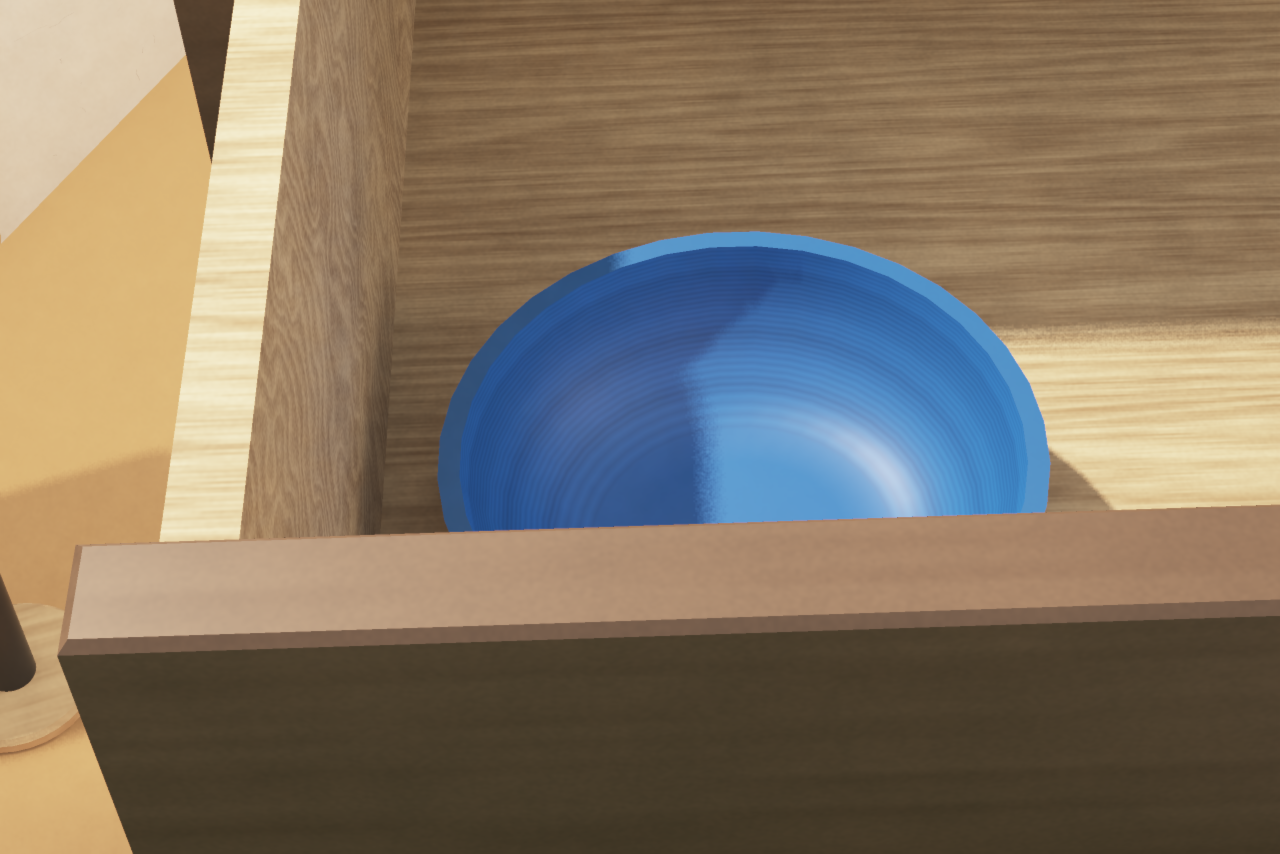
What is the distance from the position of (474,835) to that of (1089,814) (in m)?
0.059

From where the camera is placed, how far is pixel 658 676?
21.4 centimetres

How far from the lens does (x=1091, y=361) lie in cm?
37.3

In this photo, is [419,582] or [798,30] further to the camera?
[798,30]

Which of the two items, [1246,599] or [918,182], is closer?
[1246,599]

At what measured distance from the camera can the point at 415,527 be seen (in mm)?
357

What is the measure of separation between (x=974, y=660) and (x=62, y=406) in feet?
3.044

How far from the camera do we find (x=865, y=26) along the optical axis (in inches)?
16.73

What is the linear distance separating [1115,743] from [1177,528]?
0.023 metres

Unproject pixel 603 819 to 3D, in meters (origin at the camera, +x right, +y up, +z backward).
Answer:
(-0.003, -0.037, -0.232)

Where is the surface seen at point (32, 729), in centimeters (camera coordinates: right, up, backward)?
(-24.3, -12.1, -97.4)

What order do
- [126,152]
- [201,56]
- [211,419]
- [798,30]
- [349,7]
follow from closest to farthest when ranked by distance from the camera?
[211,419] < [349,7] < [201,56] < [798,30] < [126,152]

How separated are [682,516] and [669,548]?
0.138 m

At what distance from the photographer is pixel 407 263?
392 mm

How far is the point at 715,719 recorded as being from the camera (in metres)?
0.219

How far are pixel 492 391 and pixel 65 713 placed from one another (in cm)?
67.8

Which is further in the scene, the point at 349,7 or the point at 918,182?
the point at 918,182

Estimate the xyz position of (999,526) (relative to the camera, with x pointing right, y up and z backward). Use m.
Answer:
(0.032, -0.009, -0.214)

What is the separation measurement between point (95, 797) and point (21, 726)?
44mm

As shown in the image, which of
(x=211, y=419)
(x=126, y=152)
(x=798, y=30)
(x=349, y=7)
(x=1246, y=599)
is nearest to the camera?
(x=1246, y=599)

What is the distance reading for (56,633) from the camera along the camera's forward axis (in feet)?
3.293

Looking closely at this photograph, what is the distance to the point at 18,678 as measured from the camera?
3.222 ft

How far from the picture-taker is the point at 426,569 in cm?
21.3
